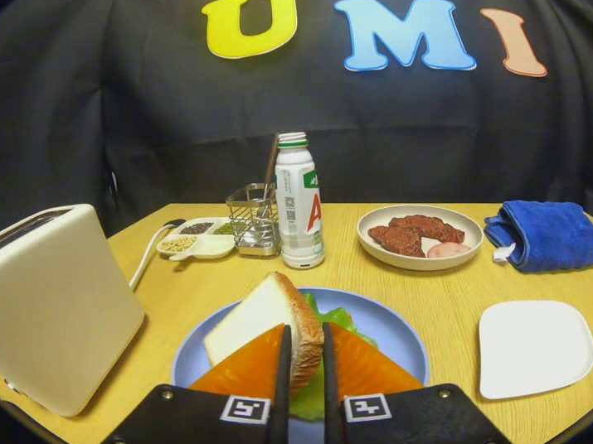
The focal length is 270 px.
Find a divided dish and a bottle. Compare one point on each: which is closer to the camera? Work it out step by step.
Divided dish: at (198, 240), depth ~ 45.5 cm
Bottle: at (298, 200), depth ~ 33.9 cm
Compare the depths: 33.9 < 45.5
Answer: bottle
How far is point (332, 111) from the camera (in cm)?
63.2
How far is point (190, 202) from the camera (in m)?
0.794
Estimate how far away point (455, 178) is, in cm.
63.2
